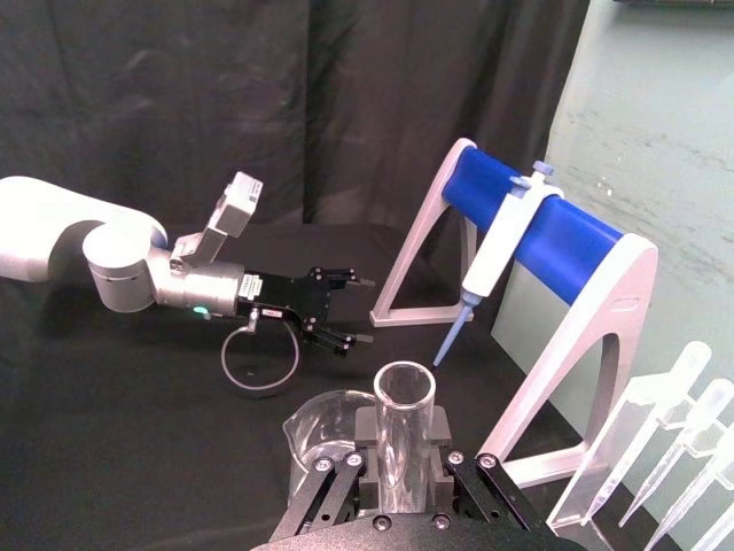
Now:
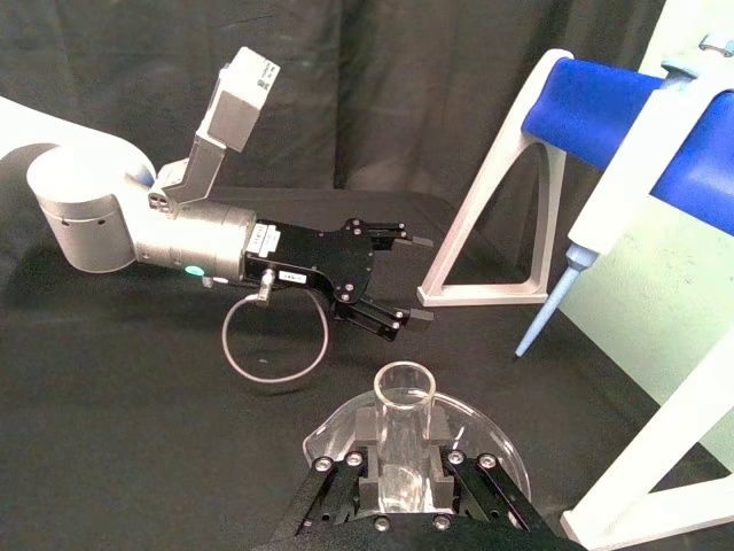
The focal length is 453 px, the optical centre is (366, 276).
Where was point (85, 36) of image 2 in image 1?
[92, 105]
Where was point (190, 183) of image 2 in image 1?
[200, 253]
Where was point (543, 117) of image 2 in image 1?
[454, 189]
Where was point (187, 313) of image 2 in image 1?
[188, 338]
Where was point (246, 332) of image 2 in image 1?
[236, 351]
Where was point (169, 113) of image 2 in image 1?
[161, 164]
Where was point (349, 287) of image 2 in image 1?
[312, 320]
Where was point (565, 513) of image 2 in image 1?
hidden
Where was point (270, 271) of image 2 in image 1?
[255, 309]
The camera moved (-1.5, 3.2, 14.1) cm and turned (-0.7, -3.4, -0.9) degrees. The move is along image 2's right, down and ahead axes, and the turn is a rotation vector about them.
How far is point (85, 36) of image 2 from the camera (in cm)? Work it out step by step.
Same point in image 1: (92, 105)
Lens distortion: small
Without the rotation = (92, 105) rotated by (0.7, 3.4, 0.9) degrees = (129, 100)
Disparity in y = 100 − 36 = 64 px
Pixels from centre = 100 − 276 = -176 px
Depth = (focal length × move down − pixels from centre × move ahead) ÷ disparity = (453 × 3.2 − (-176) × 14.1) ÷ 64 = (1449.6 − (-2481.6)) ÷ 64 = 3931.2 ÷ 64 = 61.4 cm
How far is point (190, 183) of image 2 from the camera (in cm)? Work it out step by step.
Same point in image 1: (200, 253)
Lens distortion: small
Without the rotation = (200, 253) rotated by (0.7, 3.4, 0.9) degrees = (230, 246)
Disparity in y = 246 − 183 = 63 px
Pixels from centre = 246 − 276 = -30 px
Depth = (focal length × move down − pixels from centre × move ahead) ÷ disparity = (453 × 3.2 − (-30) × 14.1) ÷ 63 = (1449.6 − (-423)) ÷ 63 = 1872.6 ÷ 63 = 29.7 cm
